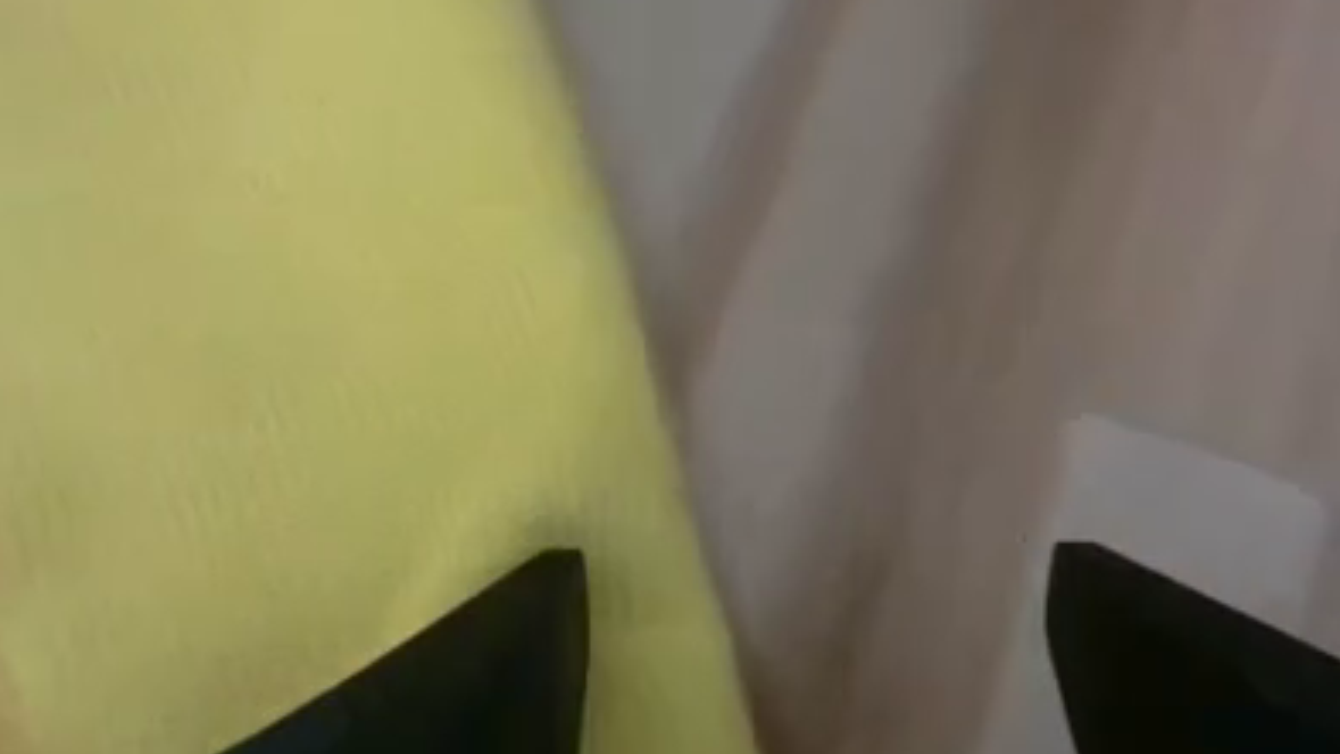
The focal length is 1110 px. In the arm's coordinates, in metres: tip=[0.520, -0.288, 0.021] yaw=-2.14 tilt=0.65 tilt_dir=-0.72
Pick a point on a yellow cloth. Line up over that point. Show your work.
Yellow cloth: pixel (127, 370)
Spot straight below the gripper: (783, 612)
Gap right in the image ≈ -0.072 m
Gap up in the image ≈ 0.024 m
Image right, in the arm's axes = (cos(yaw), sin(yaw)) = (cos(-2.14), sin(-2.14)) = (-0.539, -0.842)
Image up, in the arm's axes = (-sin(yaw), cos(yaw)) = (0.842, -0.539)
Move = gap right × image right + gap up × image up = -0.072 × (-0.539, -0.842) + 0.024 × (0.842, -0.539) = (0.059, 0.048) m
Target = tip + move = (0.520, -0.288) + (0.059, 0.048) = (0.579, -0.240) m
Length of the move = √(0.059² + 0.048²) = 0.076 m
Lined up already (within 0.02 m)? 0.076 ≥ 0.02, so no
